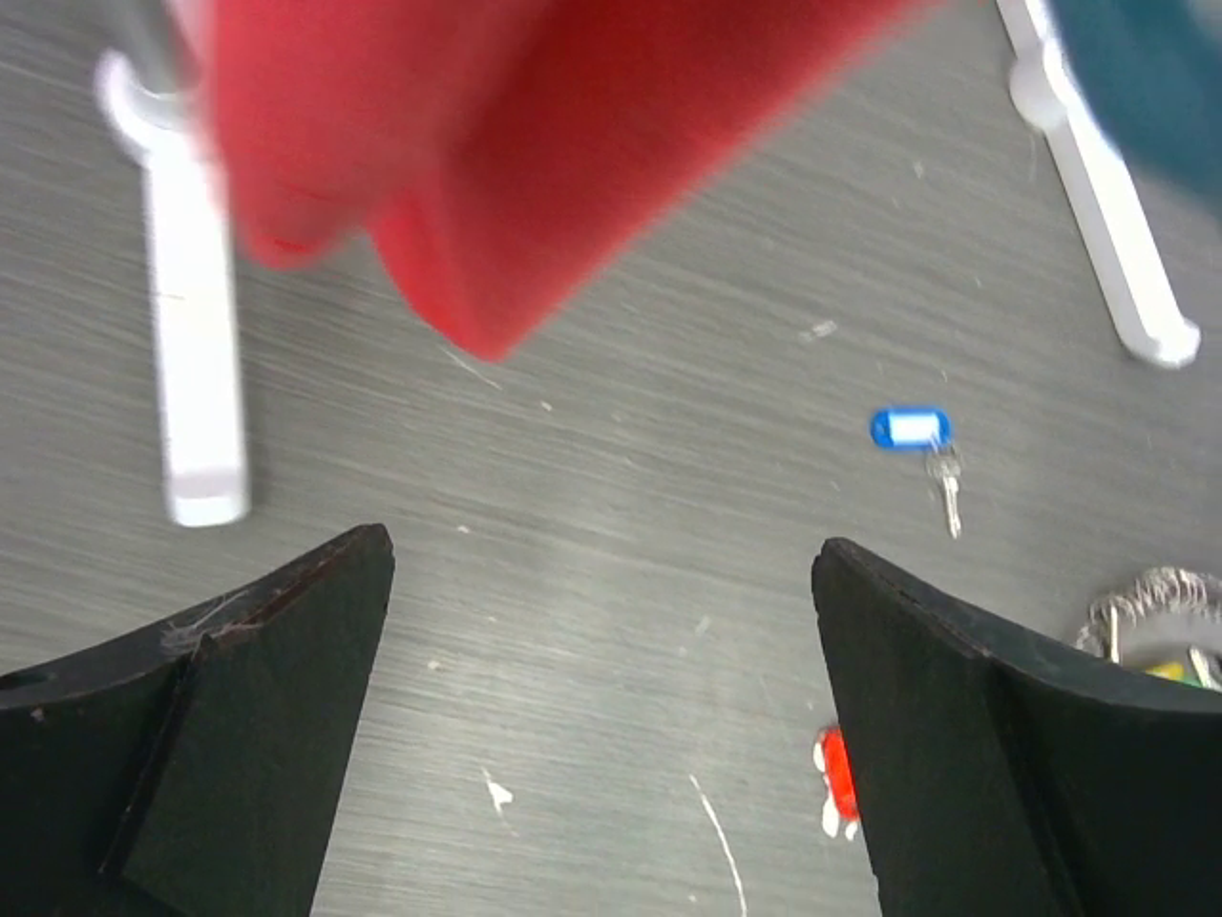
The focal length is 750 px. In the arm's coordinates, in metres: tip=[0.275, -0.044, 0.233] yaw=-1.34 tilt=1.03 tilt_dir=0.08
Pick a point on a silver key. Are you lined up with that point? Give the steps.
Silver key: pixel (944, 463)
Going straight down, the gripper lands at: (495, 551)
Offset right in the picture ≈ 0.252 m
Offset up in the picture ≈ 0.053 m
Picture right, in the arm's axes = (cos(yaw), sin(yaw)) = (cos(-1.34), sin(-1.34)) = (0.229, -0.973)
Picture up, in the arm's axes = (-sin(yaw), cos(yaw)) = (0.973, 0.229)
Move = offset right · picture right + offset up · picture up = 0.252 · (0.229, -0.973) + 0.053 · (0.973, 0.229) = (0.109, -0.233) m
New position = tip + move = (0.275, -0.044) + (0.109, -0.233) = (0.384, -0.277) m
Length of the move = √(0.109² + (-0.233)²) = 0.257 m
Lined up (within 0.02 m)? 0.257 ≥ 0.02, so no
